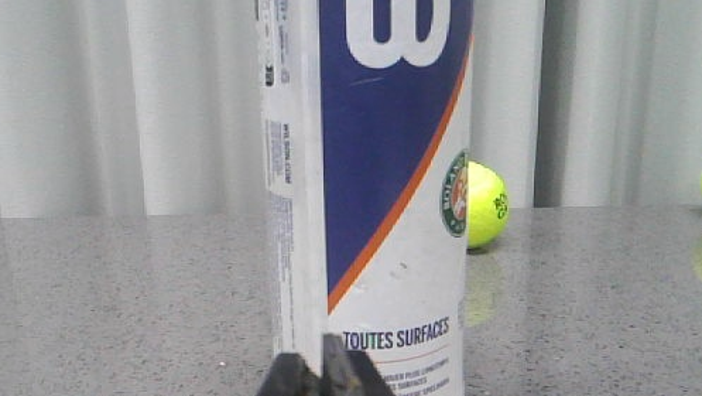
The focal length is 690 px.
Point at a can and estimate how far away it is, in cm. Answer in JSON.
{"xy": [365, 12], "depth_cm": 20.2}
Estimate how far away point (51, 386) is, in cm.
35.7
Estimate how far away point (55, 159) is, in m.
0.68
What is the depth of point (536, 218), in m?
0.63
